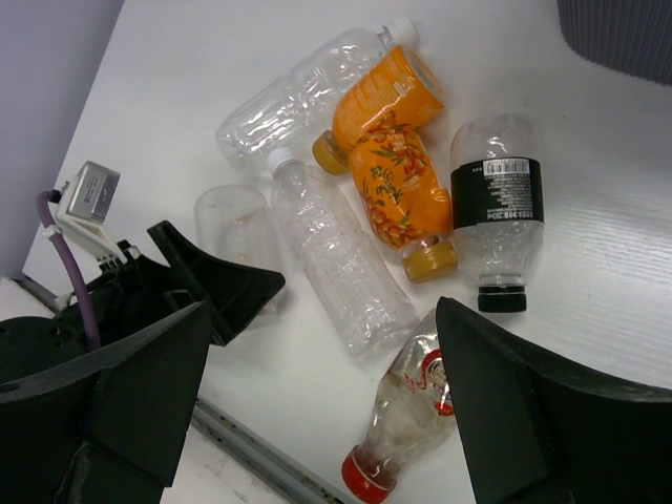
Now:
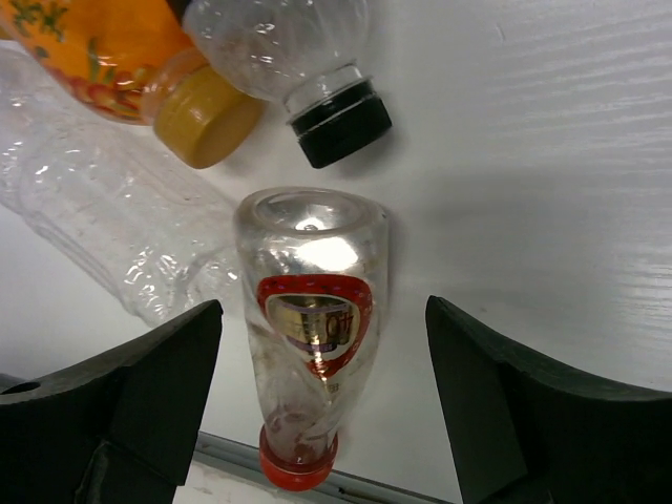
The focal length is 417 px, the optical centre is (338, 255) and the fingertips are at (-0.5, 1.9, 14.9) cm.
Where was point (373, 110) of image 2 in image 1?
[521, 299]
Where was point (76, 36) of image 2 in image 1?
[403, 206]
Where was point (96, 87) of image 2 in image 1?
[395, 227]
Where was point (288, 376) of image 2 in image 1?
[400, 416]
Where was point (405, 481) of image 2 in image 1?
out of view
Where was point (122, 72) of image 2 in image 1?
[412, 228]
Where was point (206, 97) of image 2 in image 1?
[439, 256]
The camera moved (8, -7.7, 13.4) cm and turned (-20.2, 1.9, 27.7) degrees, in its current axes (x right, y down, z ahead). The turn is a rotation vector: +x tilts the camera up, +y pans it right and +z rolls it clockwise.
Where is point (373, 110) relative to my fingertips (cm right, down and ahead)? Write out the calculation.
In image 1: (521, 299)
Lens distortion: small
With the camera's turn undone = (521, 299) rotated by (20.2, -1.9, -27.7) degrees = (479, 63)
Shift in x = 479 - 373 = 106 px
Pixels from centre = 479 - 338 = 141 px
Depth = (focal length * move right - pixels from centre * move ahead) / shift = (417 * 8 - 141 * 13.4) / 106 = (3336 - 1889.4) / 106 = 1446.6 / 106 = 13.6 cm
Right of the camera = (x - centre x) * depth / focal length = (373 - 338) * 13.6 / 417 = 1.1 cm
Down from the camera = (y - centre y) * depth / focal length = (110 - 255) * 13.6 / 417 = -4.7 cm
From the fingertips = (right, down, depth) - fingertips = (1.1, -4.7, 13.6) - (-0.5, 1.9, 14.9) = (1.6, -6.6, -1.3) cm
Is that point where the fingertips would close? no
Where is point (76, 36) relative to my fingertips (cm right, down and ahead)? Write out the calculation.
In image 1: (403, 206)
Lens distortion: small
With the camera's turn undone = (403, 206) rotated by (20.2, -1.9, -27.7) degrees = (325, 24)
Shift in x = 325 - 76 = 249 px
Pixels from centre = 325 - 338 = -13 px
Depth = (focal length * move right - pixels from centre * move ahead) / shift = (417 * 8 - (-13) * 13.4) / 249 = (3336 - (-174.2)) / 249 = 3510.2 / 249 = 14.1 cm
Right of the camera ~ -9.0 cm
Down from the camera ~ -7.5 cm
From the fingertips = (right, down, depth) - fingertips = (-9.0, -7.5, 14.1) - (-0.5, 1.9, 14.9) = (-8.5, -9.4, -0.8) cm
Is that point where the fingertips would close? no
